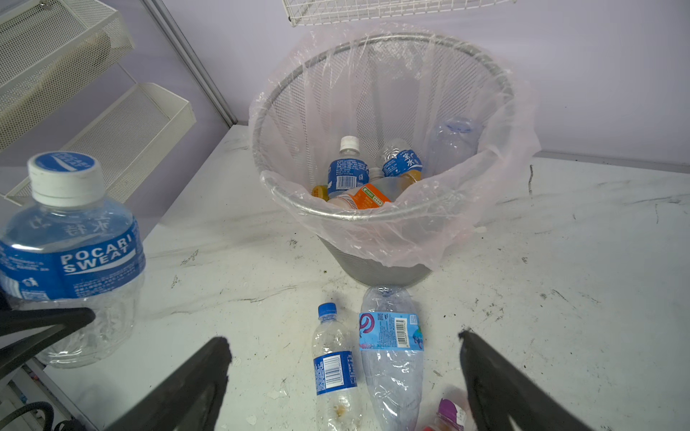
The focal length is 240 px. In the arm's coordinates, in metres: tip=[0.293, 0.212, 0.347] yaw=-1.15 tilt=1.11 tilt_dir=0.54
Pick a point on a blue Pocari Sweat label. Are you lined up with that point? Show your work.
Blue Pocari Sweat label: at (348, 171)
Spot straight below the gripper: (390, 380)
Error right in the picture ≈ -0.021 m
Error up in the picture ≈ 0.233 m
Picture right, in the arm's axes = (cos(yaw), sin(yaw)) = (cos(-1.15), sin(-1.15)) = (0.408, -0.913)
Picture up, in the arm's axes = (-sin(yaw), cos(yaw)) = (0.913, 0.408)
Move = error right × picture right + error up × picture up = -0.021 × (0.408, -0.913) + 0.233 × (0.913, 0.408) = (0.204, 0.114) m
New position = tip + move = (0.293, 0.212) + (0.204, 0.114) = (0.497, 0.326) m
Distance to move = √(0.204² + 0.114²) = 0.234 m
Lined up (within 0.02 m)? 0.234 ≥ 0.02, so no
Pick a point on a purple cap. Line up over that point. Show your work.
Purple cap: at (451, 412)
Spot straight below the gripper: (390, 380)
Error right in the picture ≈ 0.071 m
Error up in the picture ≈ -0.032 m
Picture right, in the arm's axes = (cos(yaw), sin(yaw)) = (cos(-1.15), sin(-1.15)) = (0.408, -0.913)
Picture up, in the arm's axes = (-sin(yaw), cos(yaw)) = (0.913, 0.408)
Move = error right × picture right + error up × picture up = 0.071 × (0.408, -0.913) + (-0.032) × (0.913, 0.408) = (0.000, -0.078) m
New position = tip + move = (0.293, 0.212) + (0.000, -0.078) = (0.293, 0.134) m
Distance to move = √(0.000² + (-0.078)²) = 0.078 m
Lined up to begin with (within 0.02 m)? 0.078 ≥ 0.02, so no
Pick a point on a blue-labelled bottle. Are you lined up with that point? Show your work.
Blue-labelled bottle: at (73, 261)
Spot straight below the gripper: (390, 380)
Error right in the picture ≈ -0.183 m
Error up in the picture ≈ 0.054 m
Picture right, in the arm's axes = (cos(yaw), sin(yaw)) = (cos(-1.15), sin(-1.15)) = (0.408, -0.913)
Picture up, in the arm's axes = (-sin(yaw), cos(yaw)) = (0.913, 0.408)
Move = error right × picture right + error up × picture up = -0.183 × (0.408, -0.913) + 0.054 × (0.913, 0.408) = (-0.025, 0.189) m
New position = tip + move = (0.293, 0.212) + (-0.025, 0.189) = (0.268, 0.401) m
Distance to move = √((-0.025)² + 0.189²) = 0.191 m
Lined up (within 0.02 m)? 0.191 ≥ 0.02, so no
